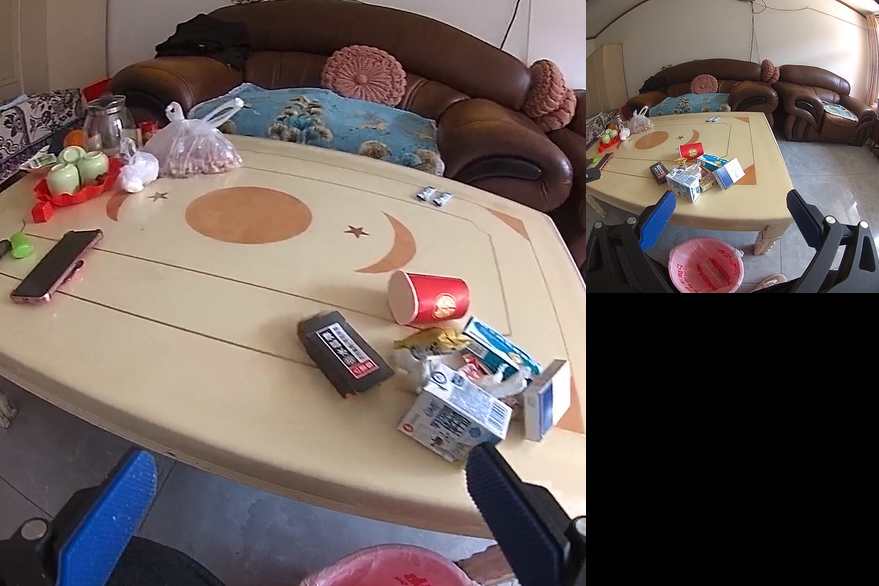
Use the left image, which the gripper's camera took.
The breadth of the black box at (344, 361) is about 5.4 cm.
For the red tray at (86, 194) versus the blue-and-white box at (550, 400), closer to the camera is the blue-and-white box.
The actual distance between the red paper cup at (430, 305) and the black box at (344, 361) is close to 12.5 cm.
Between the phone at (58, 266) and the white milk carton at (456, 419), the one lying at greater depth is the phone.
